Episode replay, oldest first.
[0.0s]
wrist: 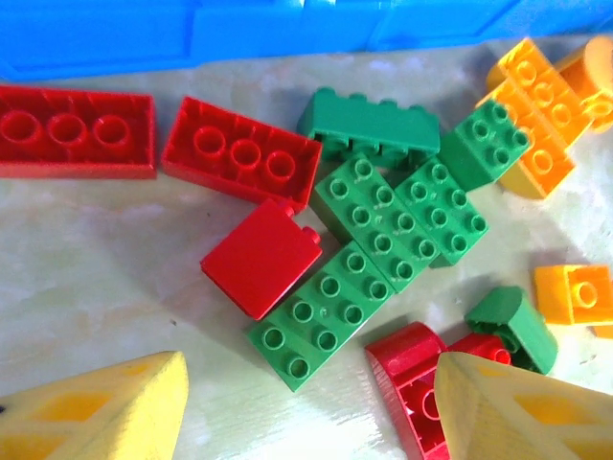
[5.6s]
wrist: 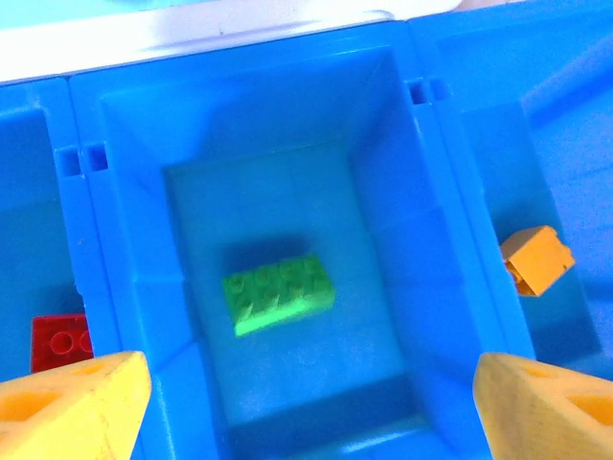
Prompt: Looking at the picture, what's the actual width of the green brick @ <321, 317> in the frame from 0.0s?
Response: Around 3.1 cm

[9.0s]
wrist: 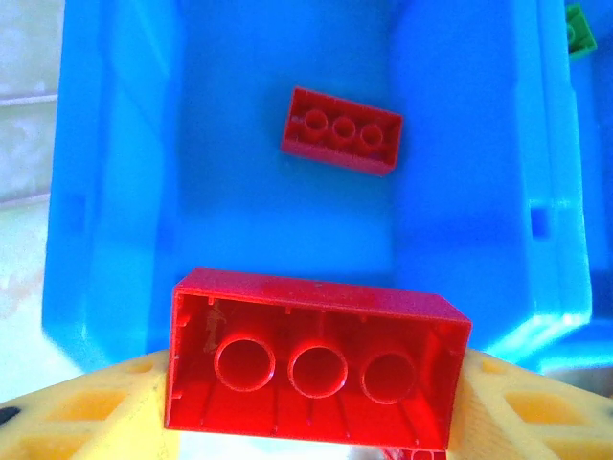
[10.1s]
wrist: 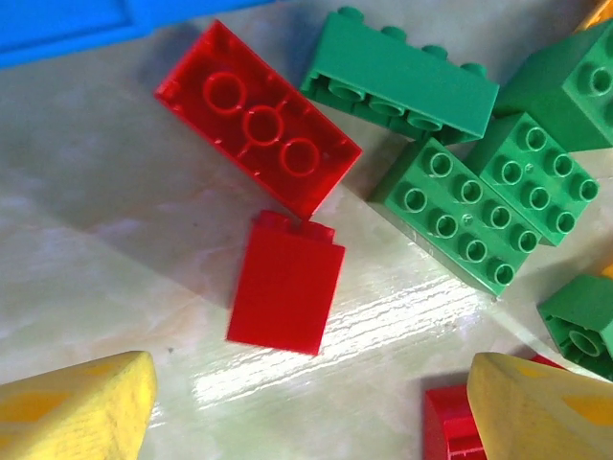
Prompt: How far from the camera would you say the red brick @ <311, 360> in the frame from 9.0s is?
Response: Around 8.4 cm

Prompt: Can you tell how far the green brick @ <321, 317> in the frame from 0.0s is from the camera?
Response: Around 16.2 cm

